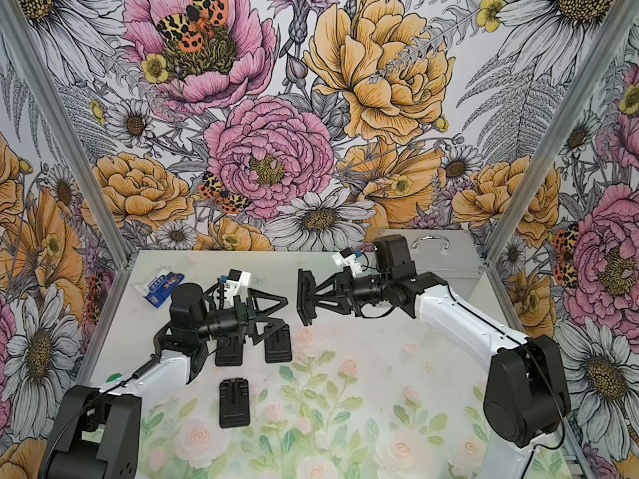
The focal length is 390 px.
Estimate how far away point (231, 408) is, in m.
0.90
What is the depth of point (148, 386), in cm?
54.1
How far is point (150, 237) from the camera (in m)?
1.23
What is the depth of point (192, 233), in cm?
121.9
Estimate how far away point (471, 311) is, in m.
0.59
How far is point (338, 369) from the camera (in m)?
0.98
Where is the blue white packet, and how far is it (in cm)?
(159, 292), 112.3 cm
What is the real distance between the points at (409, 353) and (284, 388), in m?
0.34
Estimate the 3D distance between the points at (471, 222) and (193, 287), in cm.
90.4
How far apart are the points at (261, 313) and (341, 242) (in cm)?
60.3
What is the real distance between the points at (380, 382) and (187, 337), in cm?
49.6
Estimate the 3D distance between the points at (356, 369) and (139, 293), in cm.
64.5
